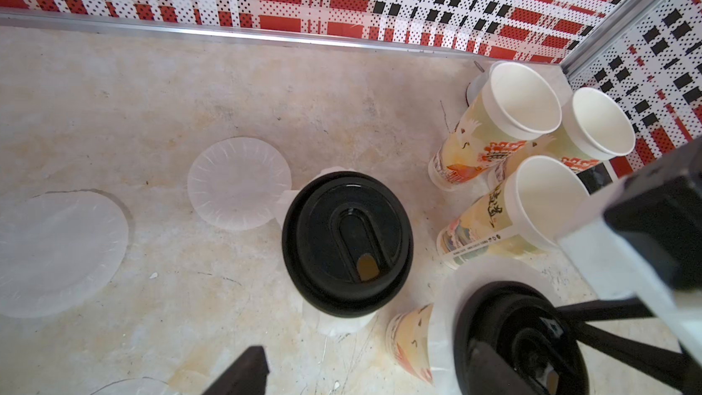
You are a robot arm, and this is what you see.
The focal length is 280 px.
If a scanner swept across the photo starting from its left edge, which would it reach first, the black lid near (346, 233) or the cup?
The black lid
If we keep only the pixel columns to the right of the cup's center, is the black lid's center kept?
No
If the camera may only move in a straight line, which of the black lid or the cup is the shorter trip to bump?
The black lid
If y grows downward from the top of the photo, does the cup have a bigger y than the black lid?
No
